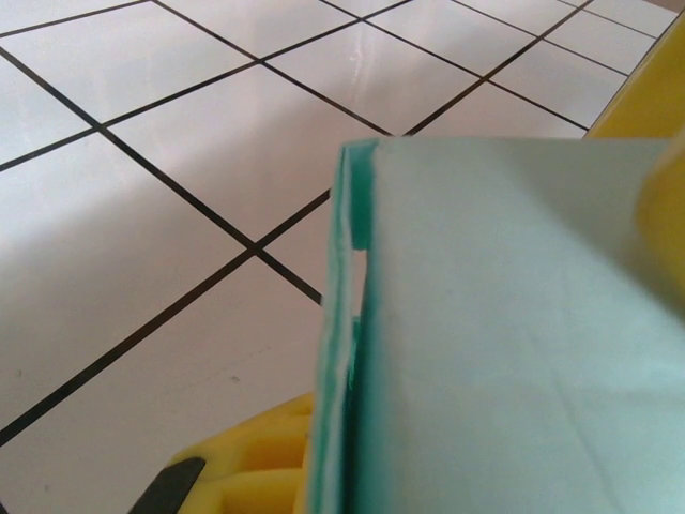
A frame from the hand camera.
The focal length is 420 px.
nearer item, the surface at column 447, row 111 vs the surface at column 558, row 65: the surface at column 447, row 111
the surface at column 99, row 60 z distance from camera: 224 mm
the surface at column 166, row 166 camera distance: 181 mm
the surface at column 103, row 431 z distance from camera: 114 mm
the surface at column 75, row 145 depth value: 181 mm
the surface at column 228, row 374 depth: 128 mm
real distance the surface at column 447, row 111 to the surface at column 99, row 60: 192 mm
